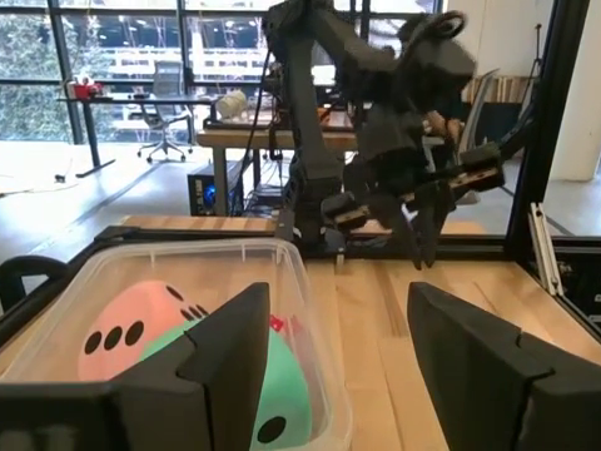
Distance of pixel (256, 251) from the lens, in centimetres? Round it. 41
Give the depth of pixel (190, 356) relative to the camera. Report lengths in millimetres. 65
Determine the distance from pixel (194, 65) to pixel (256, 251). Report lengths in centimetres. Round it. 424
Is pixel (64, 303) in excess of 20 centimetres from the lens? yes
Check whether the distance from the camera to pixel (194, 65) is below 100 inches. no
